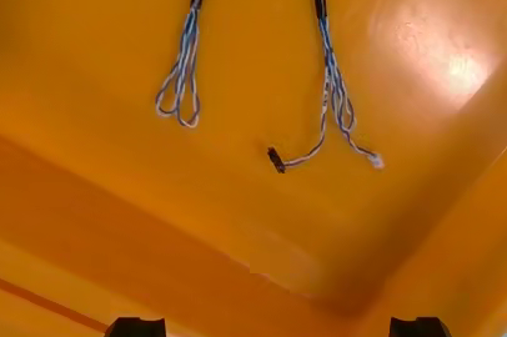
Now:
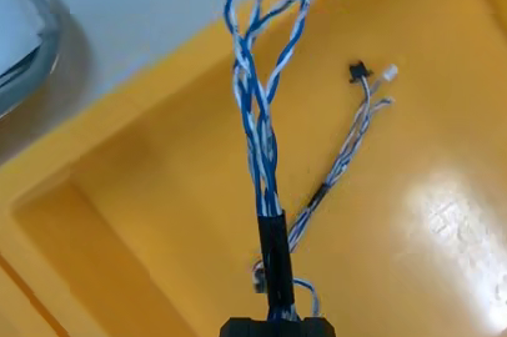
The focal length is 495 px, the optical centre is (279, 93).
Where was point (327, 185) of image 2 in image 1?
out of view
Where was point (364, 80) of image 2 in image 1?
out of view
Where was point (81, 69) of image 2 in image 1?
out of view
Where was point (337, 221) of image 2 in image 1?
[234, 14]
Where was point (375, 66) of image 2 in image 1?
out of view
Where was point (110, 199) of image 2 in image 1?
out of view
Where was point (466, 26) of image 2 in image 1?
out of view
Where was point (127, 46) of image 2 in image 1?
out of view
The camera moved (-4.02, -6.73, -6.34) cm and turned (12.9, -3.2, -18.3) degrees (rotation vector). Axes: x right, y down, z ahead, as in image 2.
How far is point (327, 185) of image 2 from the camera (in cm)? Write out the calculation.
Same point in image 1: out of view, so can't triangulate
Depth ≈ 30.0 cm
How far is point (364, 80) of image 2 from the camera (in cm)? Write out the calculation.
Same point in image 1: out of view, so can't triangulate
Depth ≈ 29.3 cm
